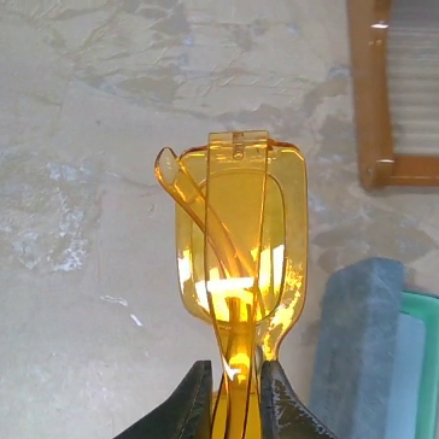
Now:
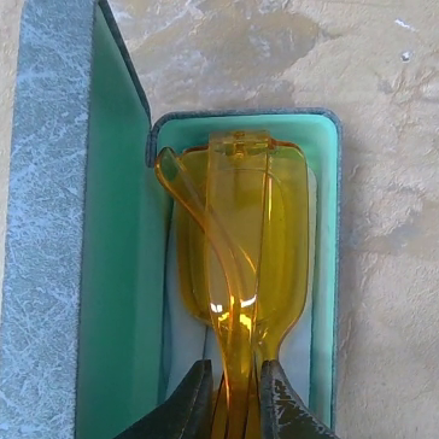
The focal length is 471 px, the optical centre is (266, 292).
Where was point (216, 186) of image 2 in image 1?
moved
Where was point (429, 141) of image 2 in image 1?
out of view
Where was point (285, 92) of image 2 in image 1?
[411, 274]
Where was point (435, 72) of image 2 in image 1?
out of view
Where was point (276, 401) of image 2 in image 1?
on the gripper
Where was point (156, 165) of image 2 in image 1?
moved
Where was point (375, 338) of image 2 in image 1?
out of view
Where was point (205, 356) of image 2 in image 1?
moved
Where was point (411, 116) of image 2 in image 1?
out of view
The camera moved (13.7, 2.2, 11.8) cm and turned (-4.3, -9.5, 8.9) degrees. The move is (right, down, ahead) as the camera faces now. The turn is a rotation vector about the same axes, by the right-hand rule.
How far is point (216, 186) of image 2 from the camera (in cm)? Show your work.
Same point in image 1: it moved, so can't triangulate
Depth ≈ 16.2 cm
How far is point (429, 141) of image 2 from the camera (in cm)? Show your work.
Same point in image 1: out of view, so can't triangulate
Depth ≈ 17.1 cm
